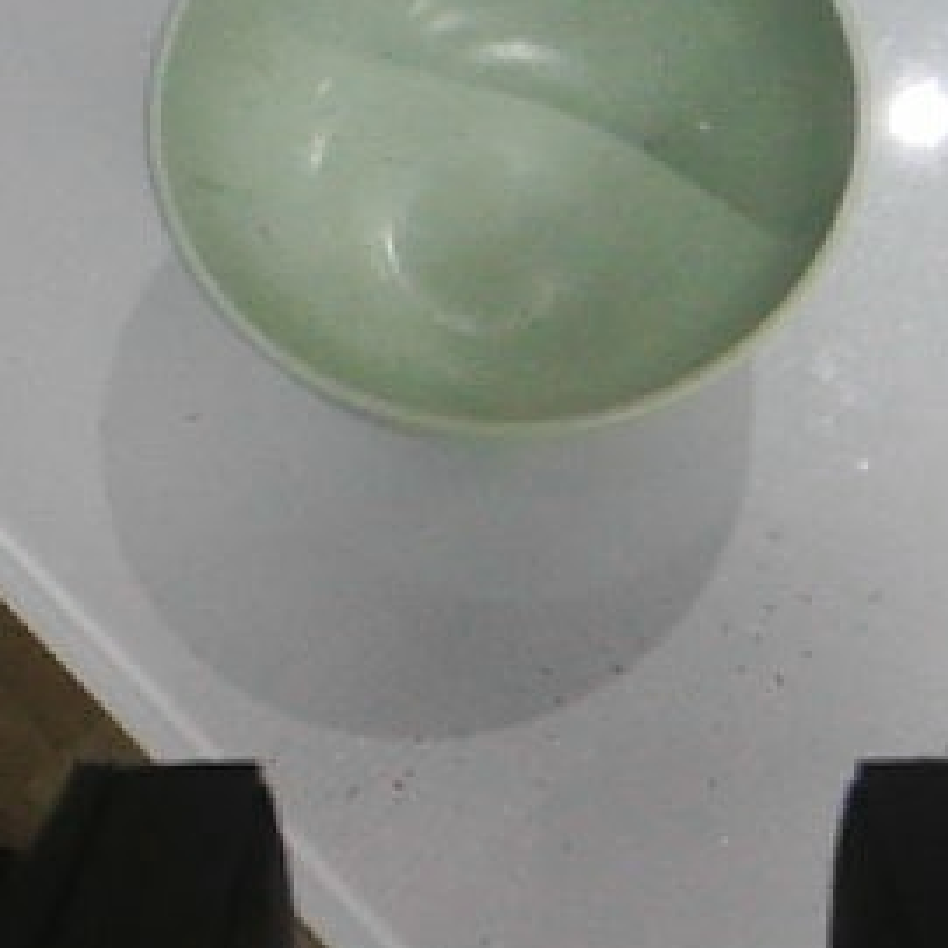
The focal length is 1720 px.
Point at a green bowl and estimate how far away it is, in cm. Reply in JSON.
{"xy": [505, 92], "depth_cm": 36.7}
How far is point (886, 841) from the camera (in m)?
0.10
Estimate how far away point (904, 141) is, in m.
0.39
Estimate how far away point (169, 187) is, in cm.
30.4
